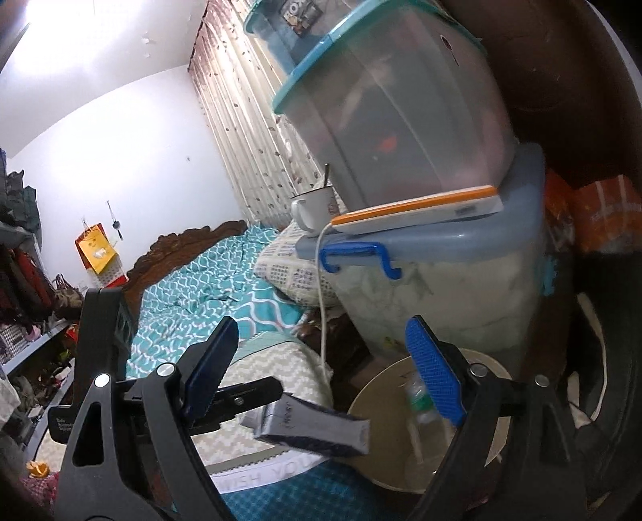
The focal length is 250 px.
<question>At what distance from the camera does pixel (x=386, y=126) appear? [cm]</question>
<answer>Approximately 30.4 centimetres.</answer>
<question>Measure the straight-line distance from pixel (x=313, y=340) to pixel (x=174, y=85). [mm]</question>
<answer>Around 3071 millimetres, point to point.</answer>
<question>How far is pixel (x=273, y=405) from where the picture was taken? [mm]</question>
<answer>About 181 millimetres.</answer>
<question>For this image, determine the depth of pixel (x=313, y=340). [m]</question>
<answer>Roughly 0.580 metres.</answer>
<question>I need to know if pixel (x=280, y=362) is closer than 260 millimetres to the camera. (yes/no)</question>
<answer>no</answer>
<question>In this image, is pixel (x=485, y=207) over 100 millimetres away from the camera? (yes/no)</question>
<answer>yes</answer>
